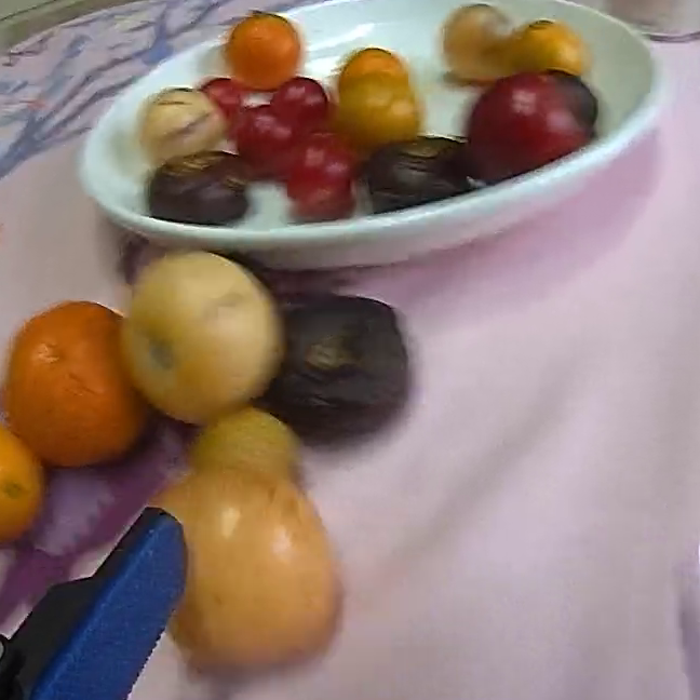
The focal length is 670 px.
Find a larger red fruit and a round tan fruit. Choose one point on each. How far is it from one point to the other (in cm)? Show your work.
Larger red fruit: at (524, 125), depth ≈ 19.9 cm
Round tan fruit: at (200, 325), depth ≈ 14.8 cm
Offset in the image plane ≈ 10.3 cm
Depth offset = 19.9 − 14.8 = 5.1 cm
Straight-line distance = √(offset in the image plane² + depth offset²) = √(10.3² + 5.1²) = 11.5 cm
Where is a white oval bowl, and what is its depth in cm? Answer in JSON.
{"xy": [403, 23], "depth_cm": 36.3}
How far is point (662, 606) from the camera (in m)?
0.132
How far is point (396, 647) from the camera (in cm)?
13.5
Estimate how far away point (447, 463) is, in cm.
17.0
